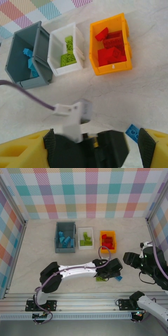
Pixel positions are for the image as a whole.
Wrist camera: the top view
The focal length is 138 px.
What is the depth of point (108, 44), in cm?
45.7
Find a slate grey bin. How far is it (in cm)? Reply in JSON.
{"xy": [18, 59], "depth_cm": 58.5}
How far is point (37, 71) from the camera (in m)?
0.494
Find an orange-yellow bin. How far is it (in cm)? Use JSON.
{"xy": [114, 68], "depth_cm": 42.8}
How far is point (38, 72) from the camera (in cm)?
49.5
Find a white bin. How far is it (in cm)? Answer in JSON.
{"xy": [55, 52], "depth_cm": 54.5}
